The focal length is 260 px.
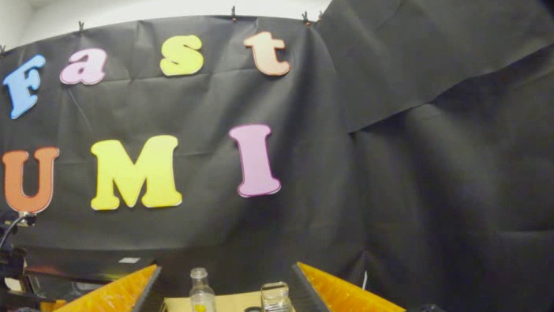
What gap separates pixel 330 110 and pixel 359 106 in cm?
14.5

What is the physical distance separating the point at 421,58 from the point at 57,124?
139.7 cm

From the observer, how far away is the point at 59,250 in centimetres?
63.8

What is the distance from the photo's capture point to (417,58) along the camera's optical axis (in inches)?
26.86

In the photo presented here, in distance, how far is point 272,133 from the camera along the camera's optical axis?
102.7 centimetres

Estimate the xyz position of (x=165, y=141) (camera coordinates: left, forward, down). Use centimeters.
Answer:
(42.5, 91.2, -6.6)

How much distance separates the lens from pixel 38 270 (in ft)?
1.13

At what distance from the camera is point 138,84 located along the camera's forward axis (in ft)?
3.05

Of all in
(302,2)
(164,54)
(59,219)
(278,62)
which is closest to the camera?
(59,219)

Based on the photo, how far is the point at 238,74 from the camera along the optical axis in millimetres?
1054

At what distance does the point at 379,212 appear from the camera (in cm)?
91.6

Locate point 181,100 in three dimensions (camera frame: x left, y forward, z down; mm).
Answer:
(382, 970, -262)

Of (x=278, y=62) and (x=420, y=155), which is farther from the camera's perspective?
(x=278, y=62)

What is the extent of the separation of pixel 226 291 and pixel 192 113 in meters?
0.81

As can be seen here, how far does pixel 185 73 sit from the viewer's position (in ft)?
3.29

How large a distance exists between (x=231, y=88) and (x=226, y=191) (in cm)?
48.7

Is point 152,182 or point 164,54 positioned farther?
point 164,54

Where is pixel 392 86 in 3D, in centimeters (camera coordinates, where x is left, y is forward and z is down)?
(-42.5, 82.2, -27.9)

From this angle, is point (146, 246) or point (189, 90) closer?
point (146, 246)

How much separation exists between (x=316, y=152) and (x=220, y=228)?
1.699 feet

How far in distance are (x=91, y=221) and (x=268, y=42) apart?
1.20 meters

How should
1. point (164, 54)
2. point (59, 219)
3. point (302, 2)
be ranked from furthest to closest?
point (302, 2) > point (164, 54) > point (59, 219)

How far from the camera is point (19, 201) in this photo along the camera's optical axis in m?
0.62
